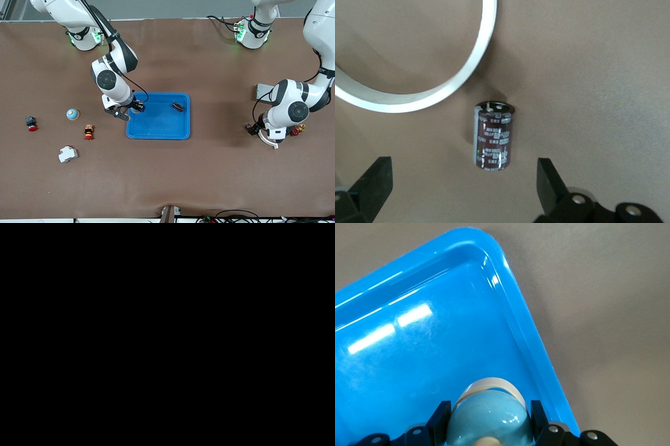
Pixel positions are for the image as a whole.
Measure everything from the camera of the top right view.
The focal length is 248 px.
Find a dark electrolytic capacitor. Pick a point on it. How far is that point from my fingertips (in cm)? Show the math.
Where the fingertips would meet: pixel (464, 171), depth ≈ 16.4 cm
Dark electrolytic capacitor: pixel (492, 136), depth ≈ 18.0 cm
Ahead = object depth - fingertip depth = 18.0 - 16.4 = 1.6 cm
Right of the fingertips ≈ 2.0 cm
Down from the fingertips ≈ -2.0 cm
Total distance = √(ahead² + right² + down²) = √(1.6² + 2.0² + (-2.0)²) = 3.2 cm
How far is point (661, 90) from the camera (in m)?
0.18
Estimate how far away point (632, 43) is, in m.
0.18
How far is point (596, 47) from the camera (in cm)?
18.1
